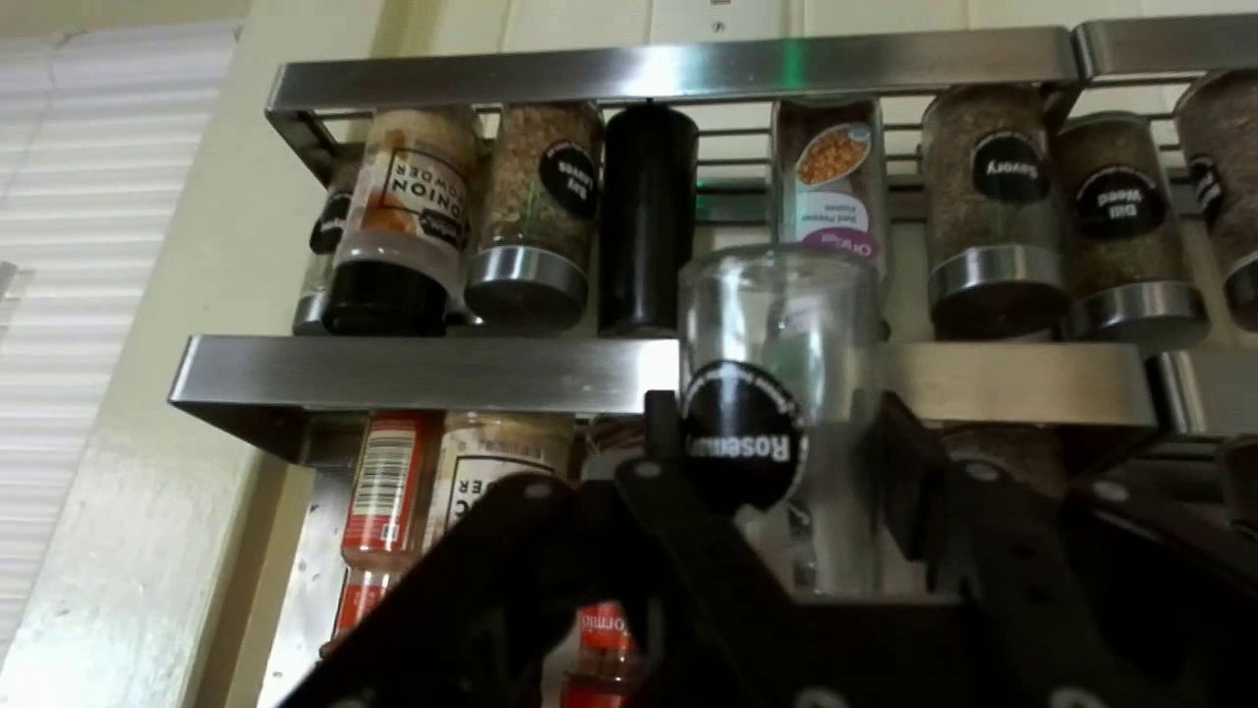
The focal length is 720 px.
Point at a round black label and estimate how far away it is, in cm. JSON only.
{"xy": [1010, 173], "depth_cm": 24.6}
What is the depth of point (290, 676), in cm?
28.1
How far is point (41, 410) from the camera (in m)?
0.450
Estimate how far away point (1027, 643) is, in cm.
7.8
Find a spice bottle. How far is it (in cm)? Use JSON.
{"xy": [994, 242], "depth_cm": 23.9}
